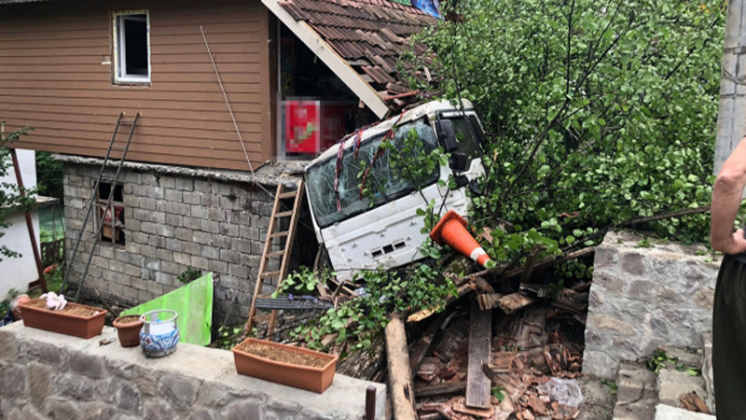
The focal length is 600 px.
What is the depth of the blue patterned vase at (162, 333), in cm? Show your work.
Opposite edges: (159, 309), (159, 358)
Real size ≈ 30.9 cm
Size in pixels = 358 - 309 = 49 px
Depth = focal length * real size / size in pixels = 600 * 30.9 / 49 = 378.4 cm
